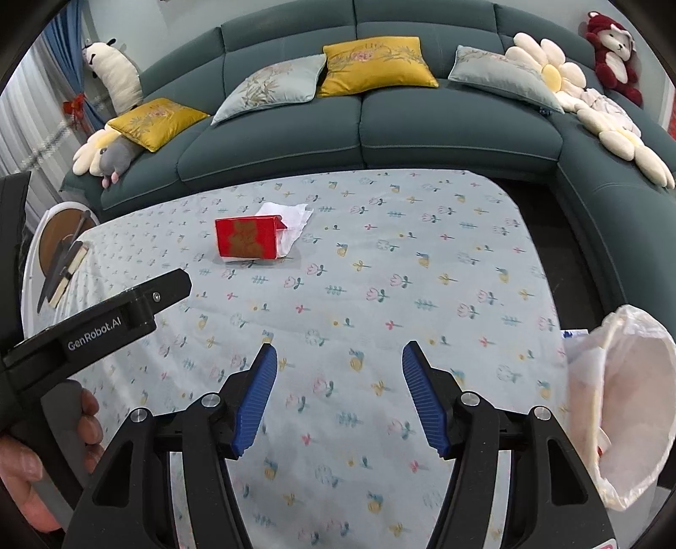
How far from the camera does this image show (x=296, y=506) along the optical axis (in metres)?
0.168

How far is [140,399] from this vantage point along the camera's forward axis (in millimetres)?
241

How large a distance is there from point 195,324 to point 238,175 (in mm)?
683

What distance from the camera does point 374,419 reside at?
0.206m

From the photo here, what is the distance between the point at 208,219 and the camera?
16.06 inches

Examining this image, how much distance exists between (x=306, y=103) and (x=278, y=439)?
93.5cm

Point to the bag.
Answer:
(634, 406)

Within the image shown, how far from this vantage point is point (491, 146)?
61.7 centimetres

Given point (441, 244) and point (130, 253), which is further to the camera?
point (130, 253)

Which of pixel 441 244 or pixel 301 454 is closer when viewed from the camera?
pixel 301 454

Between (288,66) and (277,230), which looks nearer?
(277,230)

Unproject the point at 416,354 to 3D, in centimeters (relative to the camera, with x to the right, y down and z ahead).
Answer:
(3.3, 3.0, 10.6)

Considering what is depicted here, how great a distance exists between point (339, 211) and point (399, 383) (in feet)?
0.786

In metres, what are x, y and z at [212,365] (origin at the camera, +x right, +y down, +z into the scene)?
(-0.142, 0.091, 0.258)

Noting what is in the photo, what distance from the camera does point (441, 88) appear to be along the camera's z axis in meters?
0.667

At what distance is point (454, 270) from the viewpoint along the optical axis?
273mm

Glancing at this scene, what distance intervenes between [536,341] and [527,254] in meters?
0.116

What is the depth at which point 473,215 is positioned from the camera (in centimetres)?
31.4
